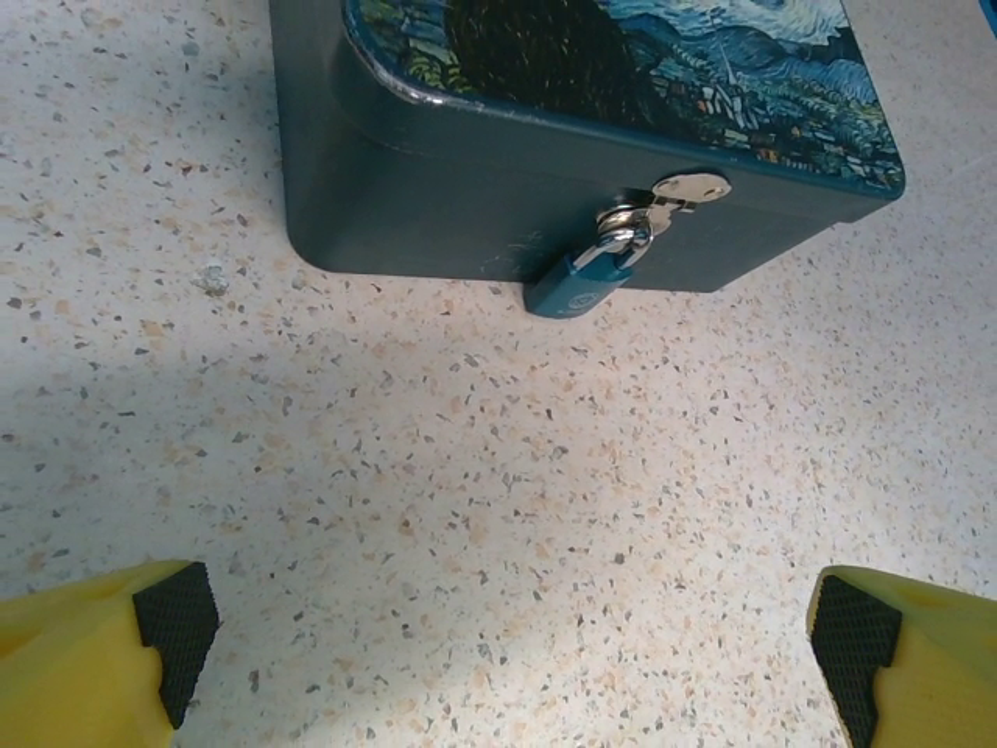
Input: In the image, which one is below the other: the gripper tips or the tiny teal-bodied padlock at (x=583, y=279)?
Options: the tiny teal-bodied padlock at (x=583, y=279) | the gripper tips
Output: the gripper tips
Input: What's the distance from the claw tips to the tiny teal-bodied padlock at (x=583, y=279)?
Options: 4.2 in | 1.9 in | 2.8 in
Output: 4.2 in
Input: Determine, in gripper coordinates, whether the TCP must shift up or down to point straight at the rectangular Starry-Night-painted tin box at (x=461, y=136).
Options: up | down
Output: up
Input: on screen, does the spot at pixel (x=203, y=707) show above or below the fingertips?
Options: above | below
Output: below
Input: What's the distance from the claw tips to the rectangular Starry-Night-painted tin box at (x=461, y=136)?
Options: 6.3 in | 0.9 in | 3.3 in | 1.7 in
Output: 3.3 in
